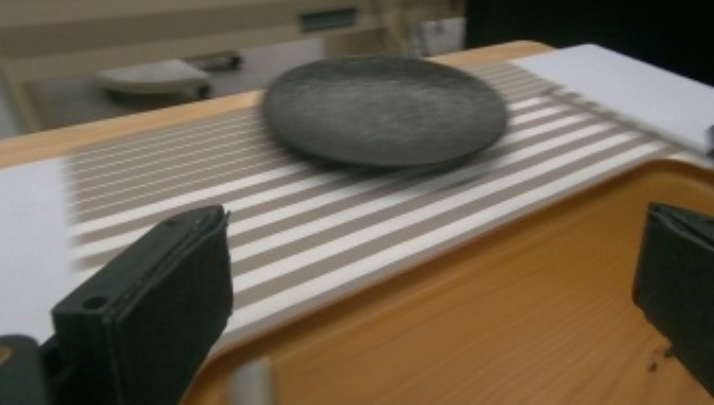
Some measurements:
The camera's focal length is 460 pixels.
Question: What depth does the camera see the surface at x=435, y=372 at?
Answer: approximately 20.2 cm

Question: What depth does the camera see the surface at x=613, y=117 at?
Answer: approximately 41.7 cm

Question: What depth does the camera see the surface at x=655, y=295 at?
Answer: approximately 8.7 cm

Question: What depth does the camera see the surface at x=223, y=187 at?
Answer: approximately 31.9 cm

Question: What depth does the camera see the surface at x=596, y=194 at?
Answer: approximately 30.3 cm

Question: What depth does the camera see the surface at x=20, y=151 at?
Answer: approximately 39.7 cm

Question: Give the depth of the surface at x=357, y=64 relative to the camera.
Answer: approximately 44.9 cm

